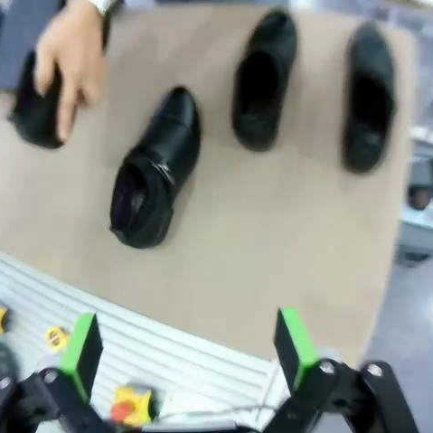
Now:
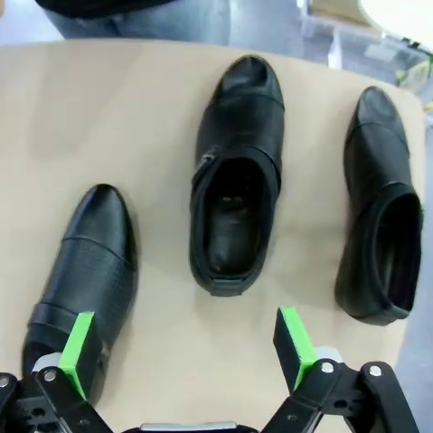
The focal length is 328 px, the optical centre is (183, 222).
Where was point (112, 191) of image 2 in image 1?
[186, 92]
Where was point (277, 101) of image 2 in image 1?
[292, 33]
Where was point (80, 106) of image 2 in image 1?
[167, 47]
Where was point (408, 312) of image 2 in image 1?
[381, 148]
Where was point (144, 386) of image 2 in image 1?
[199, 226]
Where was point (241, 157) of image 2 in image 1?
[260, 51]
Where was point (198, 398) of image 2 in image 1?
[238, 237]
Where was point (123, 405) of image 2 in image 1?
[181, 244]
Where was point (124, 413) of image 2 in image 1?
[181, 251]
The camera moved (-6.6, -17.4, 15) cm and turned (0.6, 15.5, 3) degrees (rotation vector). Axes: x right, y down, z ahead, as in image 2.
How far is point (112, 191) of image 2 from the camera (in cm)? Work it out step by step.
Same point in image 1: (186, 92)
Lens distortion: too large to triangulate
Depth by eye ≈ 34.3 cm
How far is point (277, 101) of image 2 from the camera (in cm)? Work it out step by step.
Same point in image 1: (292, 33)
Lens distortion: too large to triangulate
Depth by eye ≈ 32.4 cm
